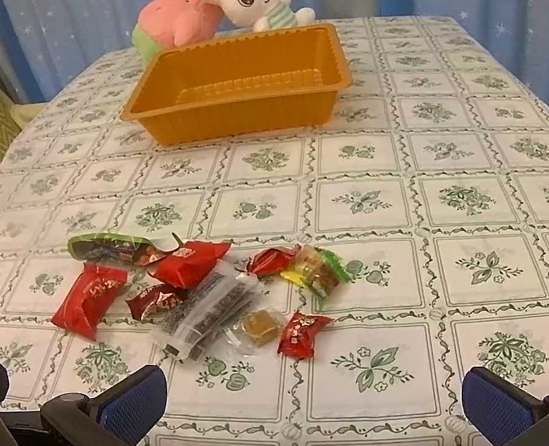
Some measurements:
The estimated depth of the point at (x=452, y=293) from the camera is 0.32 metres.
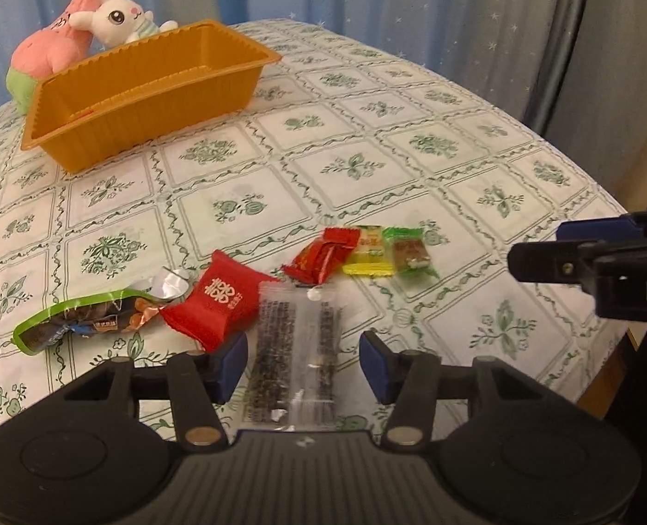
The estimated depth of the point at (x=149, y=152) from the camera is 0.29 metres.
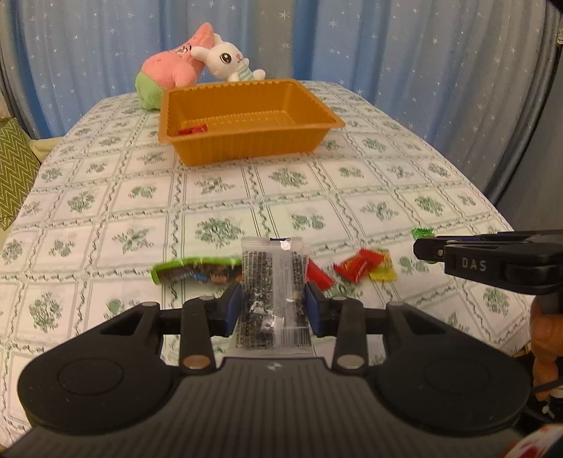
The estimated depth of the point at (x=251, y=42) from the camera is 0.73 metres.
